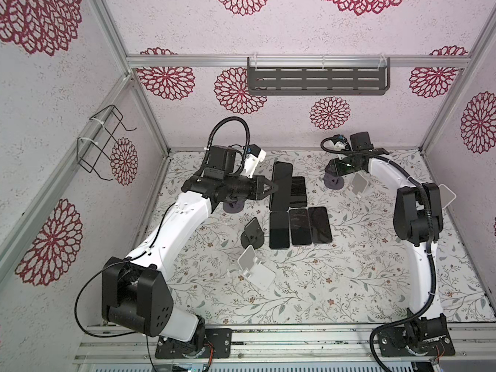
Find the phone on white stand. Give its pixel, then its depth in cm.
(296, 185), 110.3 cm
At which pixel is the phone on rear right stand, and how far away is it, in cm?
(298, 218), 100.7 cm
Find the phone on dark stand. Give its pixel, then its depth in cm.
(279, 220), 99.7 cm
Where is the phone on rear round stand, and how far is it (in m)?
(319, 218), 1.014 m
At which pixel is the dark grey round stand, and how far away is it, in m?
(253, 235), 0.912 m
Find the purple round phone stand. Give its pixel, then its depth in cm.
(232, 207), 100.9 cm
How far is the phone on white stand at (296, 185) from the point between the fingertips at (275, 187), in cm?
31.4
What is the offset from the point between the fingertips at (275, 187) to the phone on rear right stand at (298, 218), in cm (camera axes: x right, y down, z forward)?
7.8, 12.3, 20.9
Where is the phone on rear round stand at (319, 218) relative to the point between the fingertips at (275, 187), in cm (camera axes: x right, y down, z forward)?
15.5, 12.3, 21.6
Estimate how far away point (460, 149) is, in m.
1.032
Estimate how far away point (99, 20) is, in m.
0.825
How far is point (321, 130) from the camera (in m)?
1.215
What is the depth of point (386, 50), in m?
0.946
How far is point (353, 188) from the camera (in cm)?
107.2
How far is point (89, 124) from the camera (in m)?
0.787
